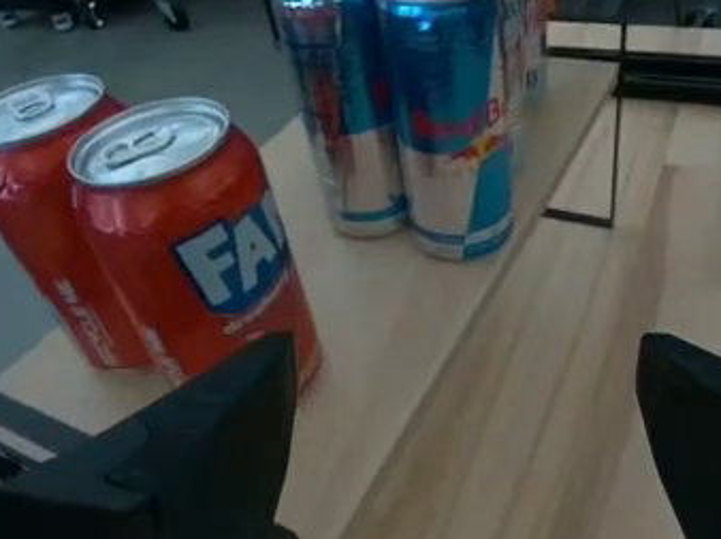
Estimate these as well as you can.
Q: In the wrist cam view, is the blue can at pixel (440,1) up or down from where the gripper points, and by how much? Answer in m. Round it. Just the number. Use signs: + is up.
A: +0.06
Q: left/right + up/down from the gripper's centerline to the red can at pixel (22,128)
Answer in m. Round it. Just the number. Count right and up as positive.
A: (-0.15, +0.01)
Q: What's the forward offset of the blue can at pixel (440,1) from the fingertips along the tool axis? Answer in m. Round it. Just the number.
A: 0.18
